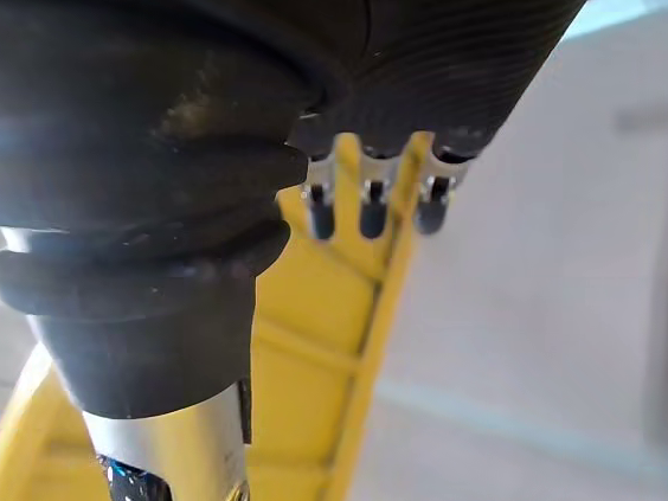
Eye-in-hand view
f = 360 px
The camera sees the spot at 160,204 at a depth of 0.05 metres.
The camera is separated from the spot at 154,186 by 0.05 metres.
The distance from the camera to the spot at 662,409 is 0.60 metres.
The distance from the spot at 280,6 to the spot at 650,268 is 0.91 metres.
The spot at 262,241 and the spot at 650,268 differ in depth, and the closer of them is the spot at 262,241.
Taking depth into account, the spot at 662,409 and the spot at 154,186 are 0.85 metres apart.
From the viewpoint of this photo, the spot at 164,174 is 0.05 metres away.
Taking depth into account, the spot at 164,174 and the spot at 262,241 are 0.02 metres apart.
